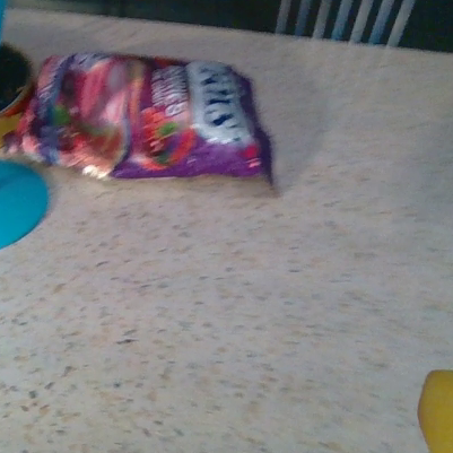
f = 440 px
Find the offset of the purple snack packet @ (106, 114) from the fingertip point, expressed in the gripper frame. 6 cm to the left, 2 cm up, 21 cm forward
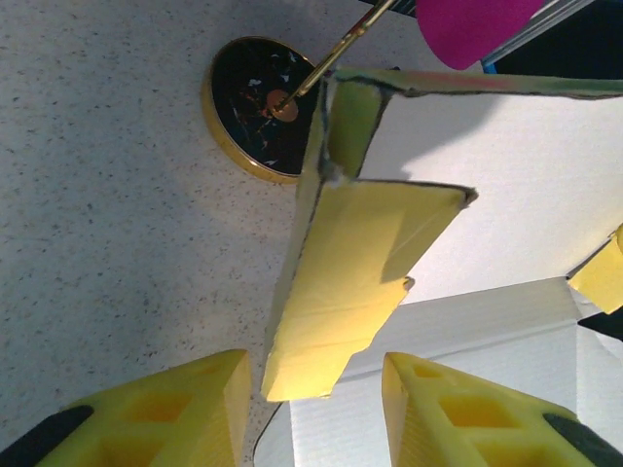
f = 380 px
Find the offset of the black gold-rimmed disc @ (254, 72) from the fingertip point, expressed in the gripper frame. 6 cm to the left, 4 cm up, 34 cm forward
